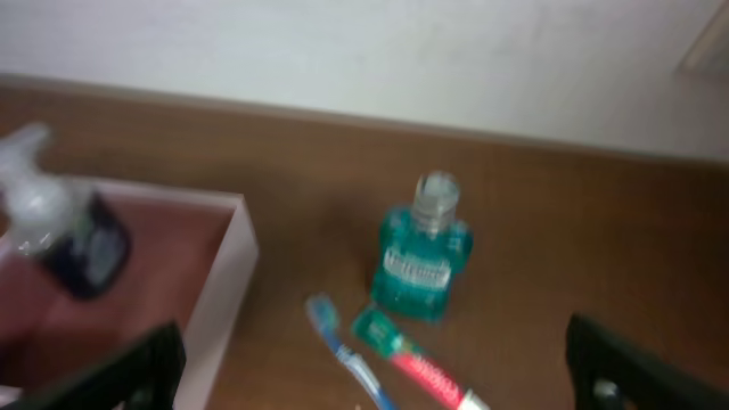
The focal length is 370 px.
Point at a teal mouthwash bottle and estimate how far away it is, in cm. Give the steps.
Position in the image: (426, 239)
Endpoints: (380, 229), (467, 258)
Apparent size = sqrt((467 - 380)^2 + (258 - 229)^2) = 92 px
Actual size: about 7.3 cm
Depth = focal length * actual size / apparent size = 370 * 7.3 / 92 = 29.4 cm
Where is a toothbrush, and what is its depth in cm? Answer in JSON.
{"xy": [322, 314], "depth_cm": 37.7}
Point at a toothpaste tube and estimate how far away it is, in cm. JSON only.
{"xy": [373, 328], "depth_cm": 8.6}
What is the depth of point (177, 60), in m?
0.586
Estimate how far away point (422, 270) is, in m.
0.312
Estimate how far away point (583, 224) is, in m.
0.478
